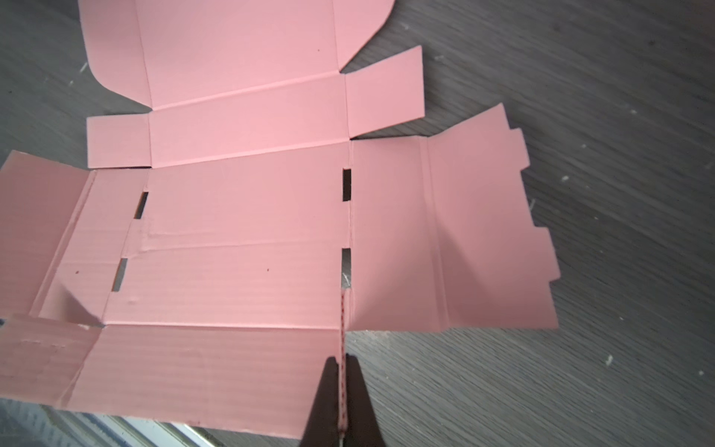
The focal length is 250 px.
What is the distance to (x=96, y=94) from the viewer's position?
0.195 m

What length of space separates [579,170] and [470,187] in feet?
0.235

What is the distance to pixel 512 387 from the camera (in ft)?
0.515

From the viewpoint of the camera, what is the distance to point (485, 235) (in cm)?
11.2

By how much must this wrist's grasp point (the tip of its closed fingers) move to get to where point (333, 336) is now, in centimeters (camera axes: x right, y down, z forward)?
(-0.6, -0.2, 2.1)

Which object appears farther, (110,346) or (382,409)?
(110,346)

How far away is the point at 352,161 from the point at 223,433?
0.237 metres

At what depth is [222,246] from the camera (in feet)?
0.467

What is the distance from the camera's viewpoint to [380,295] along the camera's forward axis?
0.117 meters

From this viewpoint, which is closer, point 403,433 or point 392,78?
point 403,433

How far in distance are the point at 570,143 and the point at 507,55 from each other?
0.056 m

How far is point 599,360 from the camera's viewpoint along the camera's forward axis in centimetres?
14.5

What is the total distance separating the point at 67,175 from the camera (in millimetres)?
163

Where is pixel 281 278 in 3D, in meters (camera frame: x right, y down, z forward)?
(-0.033, 0.026, 0.130)

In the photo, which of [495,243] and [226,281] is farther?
[226,281]

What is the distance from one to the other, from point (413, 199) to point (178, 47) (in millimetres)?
174

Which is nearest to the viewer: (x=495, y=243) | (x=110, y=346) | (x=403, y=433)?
(x=403, y=433)

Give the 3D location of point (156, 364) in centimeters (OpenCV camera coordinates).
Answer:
(-9.2, 6.4, 12.2)

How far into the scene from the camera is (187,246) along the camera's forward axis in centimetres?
14.7

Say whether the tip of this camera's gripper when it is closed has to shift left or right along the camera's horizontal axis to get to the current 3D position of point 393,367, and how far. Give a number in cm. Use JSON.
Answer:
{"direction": "right", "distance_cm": 3.3}

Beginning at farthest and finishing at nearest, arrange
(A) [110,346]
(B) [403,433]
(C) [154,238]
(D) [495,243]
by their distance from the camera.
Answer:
(C) [154,238] > (A) [110,346] > (D) [495,243] > (B) [403,433]

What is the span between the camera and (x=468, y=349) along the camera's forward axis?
16.0 centimetres

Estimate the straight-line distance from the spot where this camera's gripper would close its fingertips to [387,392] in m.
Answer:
0.104

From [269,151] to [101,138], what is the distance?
0.417ft

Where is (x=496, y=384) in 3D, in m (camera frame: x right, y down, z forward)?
(0.097, 0.094, 0.159)

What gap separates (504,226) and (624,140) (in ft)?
0.289

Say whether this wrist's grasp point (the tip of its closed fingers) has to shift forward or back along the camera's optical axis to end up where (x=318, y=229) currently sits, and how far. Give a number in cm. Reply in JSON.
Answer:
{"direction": "forward", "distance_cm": 3.7}
